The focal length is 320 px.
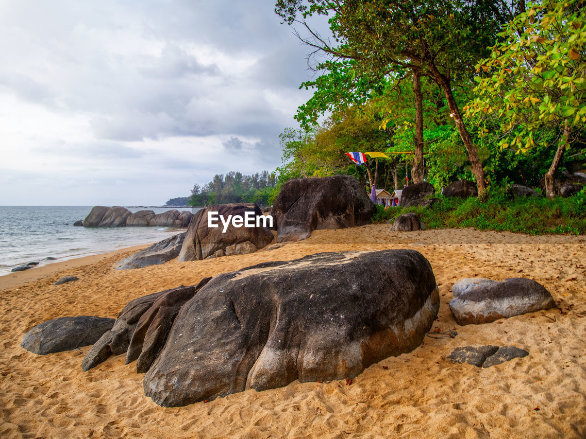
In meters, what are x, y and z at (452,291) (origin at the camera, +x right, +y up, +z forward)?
(2.81, -1.27, 5.64)

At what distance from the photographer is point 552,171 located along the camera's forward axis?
12358 mm

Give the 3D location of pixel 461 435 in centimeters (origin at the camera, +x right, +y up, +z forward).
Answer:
(138, -177, 262)

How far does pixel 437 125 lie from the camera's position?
20.2m

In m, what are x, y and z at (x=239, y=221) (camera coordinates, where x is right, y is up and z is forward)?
(-2.22, -0.09, 13.28)

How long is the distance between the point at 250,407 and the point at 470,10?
13.2m

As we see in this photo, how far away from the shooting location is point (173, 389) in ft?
11.8

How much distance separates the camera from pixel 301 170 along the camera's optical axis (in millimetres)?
34663

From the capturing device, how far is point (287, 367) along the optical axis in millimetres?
3646

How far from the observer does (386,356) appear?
3.88 m

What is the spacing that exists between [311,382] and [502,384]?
76.9 inches

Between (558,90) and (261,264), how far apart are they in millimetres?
5462

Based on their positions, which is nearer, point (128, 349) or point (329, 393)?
point (329, 393)

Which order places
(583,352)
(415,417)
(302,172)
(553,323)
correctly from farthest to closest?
(302,172) → (553,323) → (583,352) → (415,417)

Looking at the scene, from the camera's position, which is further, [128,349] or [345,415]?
[128,349]

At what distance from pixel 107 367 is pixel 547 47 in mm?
7171

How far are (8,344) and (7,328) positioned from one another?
1.09 metres

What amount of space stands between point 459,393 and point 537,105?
4.83 m

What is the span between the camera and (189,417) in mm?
3281

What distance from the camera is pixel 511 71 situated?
464 centimetres

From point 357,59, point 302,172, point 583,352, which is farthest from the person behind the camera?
point 302,172

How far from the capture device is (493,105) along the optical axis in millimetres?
5239
